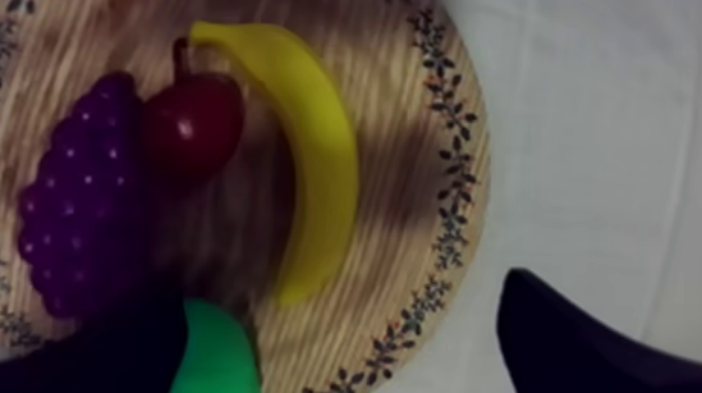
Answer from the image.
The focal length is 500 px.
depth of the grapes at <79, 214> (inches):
7
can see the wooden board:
1
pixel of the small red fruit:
<193, 124>
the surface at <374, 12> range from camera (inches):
10
